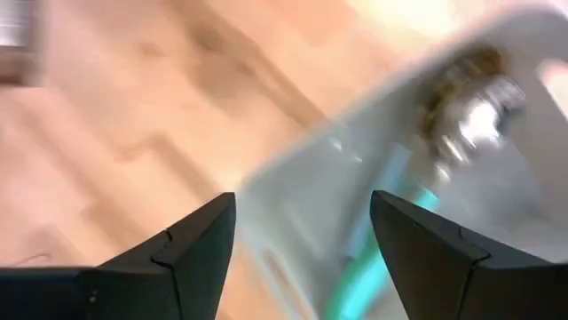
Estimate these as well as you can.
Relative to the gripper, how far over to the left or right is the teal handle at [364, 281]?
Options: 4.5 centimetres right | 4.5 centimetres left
4.5 centimetres right
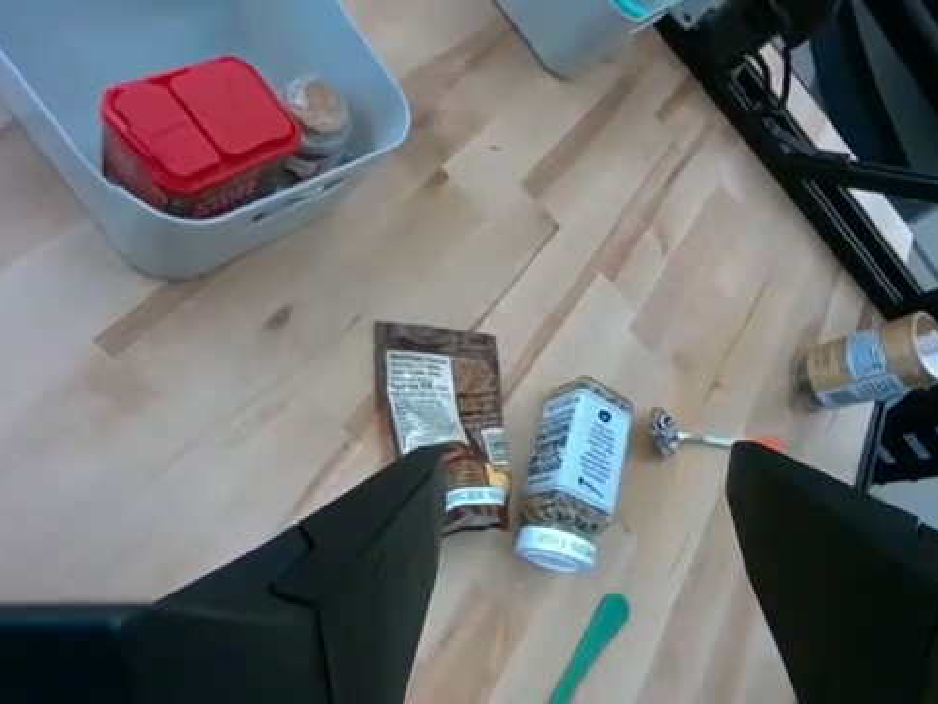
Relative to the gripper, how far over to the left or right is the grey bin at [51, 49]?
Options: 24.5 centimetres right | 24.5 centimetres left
24.5 centimetres left
